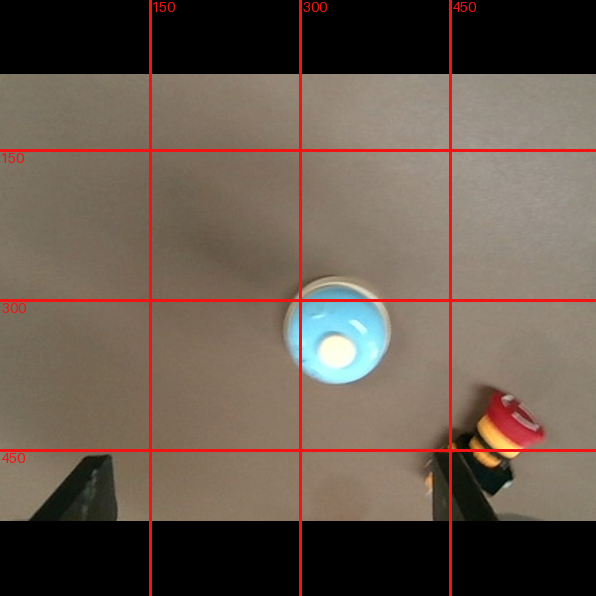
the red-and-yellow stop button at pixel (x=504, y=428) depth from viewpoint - 32.0cm
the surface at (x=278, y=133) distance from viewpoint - 31.2cm
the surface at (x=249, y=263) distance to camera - 33.5cm
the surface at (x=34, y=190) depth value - 33.6cm
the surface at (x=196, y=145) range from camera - 31.8cm
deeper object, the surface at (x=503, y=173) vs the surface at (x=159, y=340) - the surface at (x=159, y=340)
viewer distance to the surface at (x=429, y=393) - 34.7cm
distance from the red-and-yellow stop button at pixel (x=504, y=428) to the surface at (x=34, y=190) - 32.1cm
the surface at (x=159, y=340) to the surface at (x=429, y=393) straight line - 17.7cm
